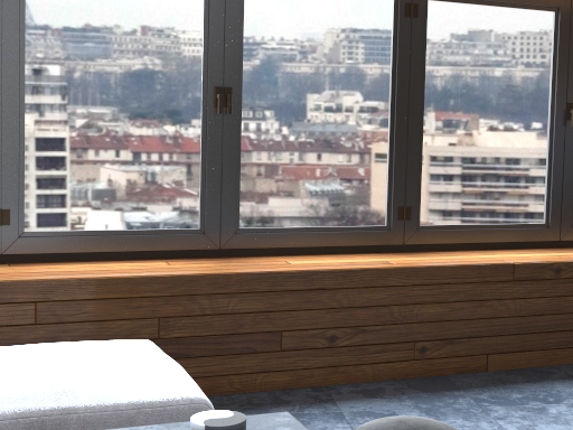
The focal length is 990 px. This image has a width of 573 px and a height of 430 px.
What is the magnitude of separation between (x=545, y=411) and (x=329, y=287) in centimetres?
109

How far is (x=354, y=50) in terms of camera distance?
16.0 feet

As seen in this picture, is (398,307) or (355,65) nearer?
(398,307)

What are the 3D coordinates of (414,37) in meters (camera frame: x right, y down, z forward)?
(0.64, -0.90, 4.96)

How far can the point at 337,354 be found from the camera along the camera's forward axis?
14.8 feet

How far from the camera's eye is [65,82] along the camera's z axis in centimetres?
446

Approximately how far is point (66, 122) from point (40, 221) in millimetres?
445

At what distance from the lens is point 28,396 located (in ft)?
8.86

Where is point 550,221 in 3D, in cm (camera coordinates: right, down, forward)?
(144, 3, 533)

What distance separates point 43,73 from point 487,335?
93.1 inches

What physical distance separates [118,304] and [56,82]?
3.39 feet

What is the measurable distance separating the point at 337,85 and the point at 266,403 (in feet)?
5.26

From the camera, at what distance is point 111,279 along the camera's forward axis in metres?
4.14

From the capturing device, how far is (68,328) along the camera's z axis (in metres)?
4.10

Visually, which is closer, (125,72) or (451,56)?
(125,72)

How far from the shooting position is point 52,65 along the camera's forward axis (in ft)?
14.6

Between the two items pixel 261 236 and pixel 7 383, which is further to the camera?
pixel 261 236

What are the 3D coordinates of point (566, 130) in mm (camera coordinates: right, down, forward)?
(1533, -463, 5307)

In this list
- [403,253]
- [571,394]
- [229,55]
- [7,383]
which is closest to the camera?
[7,383]

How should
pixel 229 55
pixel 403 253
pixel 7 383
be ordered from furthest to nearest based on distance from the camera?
pixel 403 253 > pixel 229 55 > pixel 7 383

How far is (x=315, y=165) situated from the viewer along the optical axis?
16.0 ft

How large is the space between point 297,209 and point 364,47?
0.87 metres

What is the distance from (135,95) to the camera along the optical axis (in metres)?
4.57
